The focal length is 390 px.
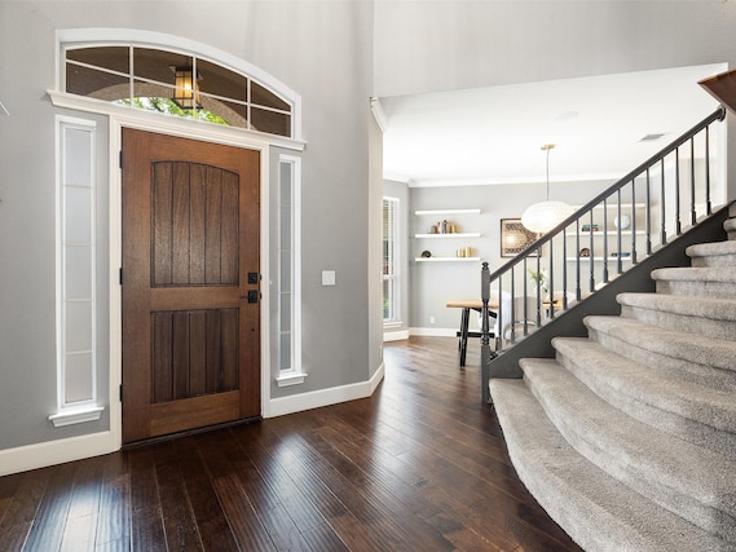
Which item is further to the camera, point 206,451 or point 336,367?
point 336,367

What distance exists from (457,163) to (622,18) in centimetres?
299

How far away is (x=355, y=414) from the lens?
10.5 feet

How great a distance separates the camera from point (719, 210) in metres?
3.21

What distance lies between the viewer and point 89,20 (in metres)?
2.46

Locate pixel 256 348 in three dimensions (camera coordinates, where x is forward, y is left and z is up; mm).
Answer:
(3087, 869, -567)

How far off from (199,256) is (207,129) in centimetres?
92

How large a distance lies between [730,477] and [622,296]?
6.22 ft

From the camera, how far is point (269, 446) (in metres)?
2.60

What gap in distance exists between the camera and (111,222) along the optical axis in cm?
254

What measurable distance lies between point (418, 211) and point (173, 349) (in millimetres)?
5548

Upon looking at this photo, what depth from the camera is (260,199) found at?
10.2ft

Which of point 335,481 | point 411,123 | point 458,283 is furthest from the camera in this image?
point 458,283

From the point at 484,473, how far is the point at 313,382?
63.8 inches

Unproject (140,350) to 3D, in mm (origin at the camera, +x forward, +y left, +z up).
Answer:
(2644, 1516, -500)

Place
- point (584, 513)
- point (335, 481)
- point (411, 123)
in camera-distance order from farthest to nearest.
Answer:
point (411, 123)
point (335, 481)
point (584, 513)

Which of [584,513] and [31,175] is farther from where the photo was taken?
[31,175]

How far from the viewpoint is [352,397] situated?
140 inches

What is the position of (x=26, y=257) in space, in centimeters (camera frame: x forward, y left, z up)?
(229, 196, 10)

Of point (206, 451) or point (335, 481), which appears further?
point (206, 451)

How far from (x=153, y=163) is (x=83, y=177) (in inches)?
16.1

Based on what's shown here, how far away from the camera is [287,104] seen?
10.9 ft

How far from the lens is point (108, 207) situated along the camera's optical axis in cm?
253
